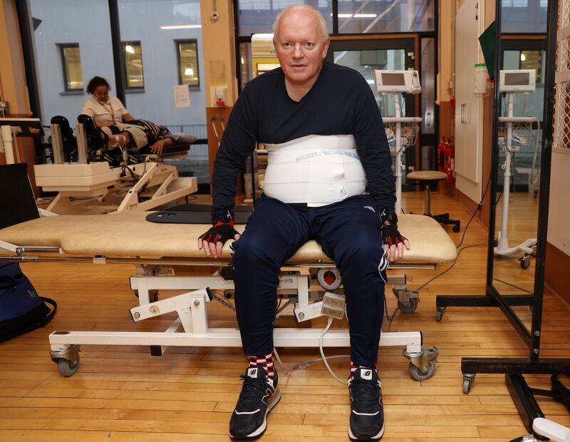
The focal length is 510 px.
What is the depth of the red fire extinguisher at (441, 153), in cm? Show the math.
Endpoints: (441, 139), (441, 171)
True size ≈ 32.7 cm
Size in pixels = 171 - 139 = 32 px
Depth = focal length × true size / size in pixels = 510 × 32.7 / 32 = 521.2 cm
